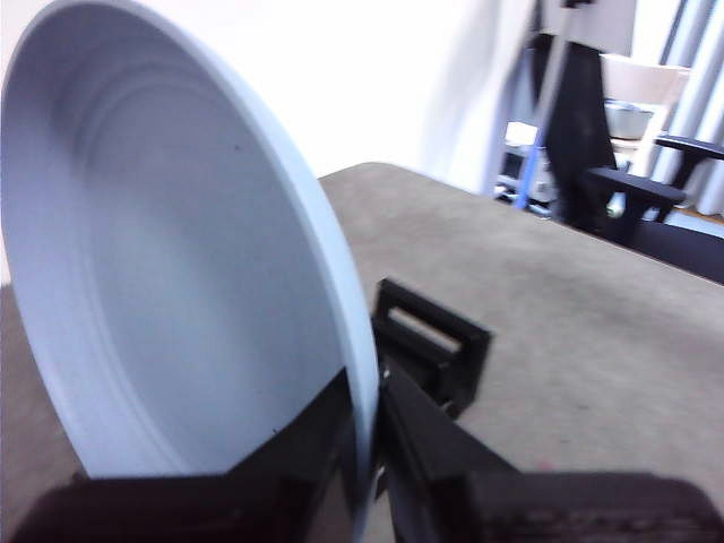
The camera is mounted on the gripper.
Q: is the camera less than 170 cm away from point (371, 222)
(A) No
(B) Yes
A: B
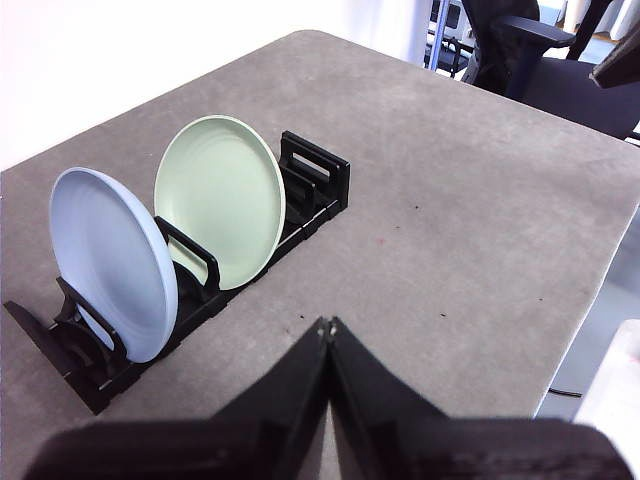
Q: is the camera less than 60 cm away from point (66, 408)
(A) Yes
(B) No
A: A
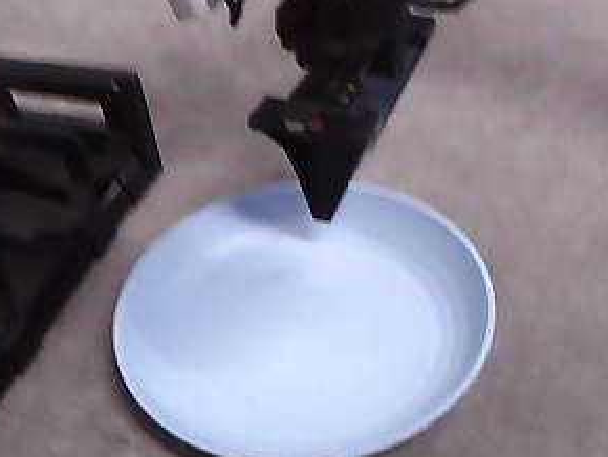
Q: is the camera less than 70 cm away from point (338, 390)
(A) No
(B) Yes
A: B
